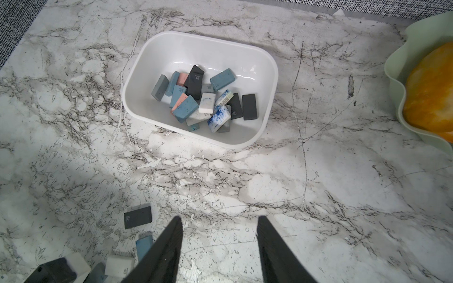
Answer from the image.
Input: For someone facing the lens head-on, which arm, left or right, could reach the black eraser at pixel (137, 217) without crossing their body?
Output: right
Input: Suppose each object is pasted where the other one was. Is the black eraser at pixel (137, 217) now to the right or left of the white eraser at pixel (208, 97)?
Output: right
